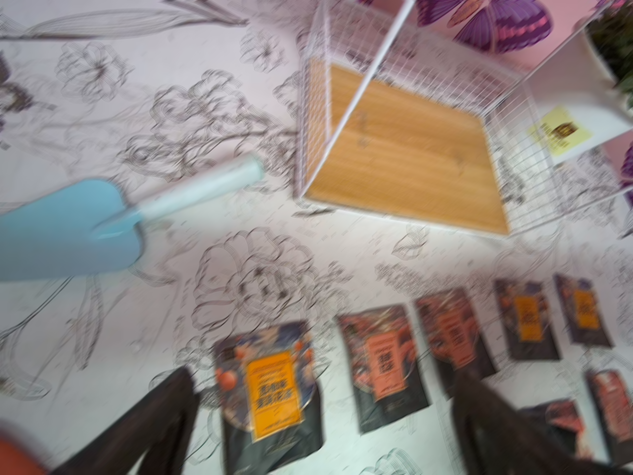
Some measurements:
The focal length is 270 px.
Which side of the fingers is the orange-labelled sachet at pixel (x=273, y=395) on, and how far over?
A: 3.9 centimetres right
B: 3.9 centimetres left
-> B
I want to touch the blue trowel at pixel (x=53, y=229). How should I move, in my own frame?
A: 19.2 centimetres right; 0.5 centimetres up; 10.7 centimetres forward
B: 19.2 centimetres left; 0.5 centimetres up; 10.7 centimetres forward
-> B
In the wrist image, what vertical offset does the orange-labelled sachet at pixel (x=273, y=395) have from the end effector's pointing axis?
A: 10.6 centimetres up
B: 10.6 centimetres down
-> B
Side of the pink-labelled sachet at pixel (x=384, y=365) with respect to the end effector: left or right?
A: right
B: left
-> A
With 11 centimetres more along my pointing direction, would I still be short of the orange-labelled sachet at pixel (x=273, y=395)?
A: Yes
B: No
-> B
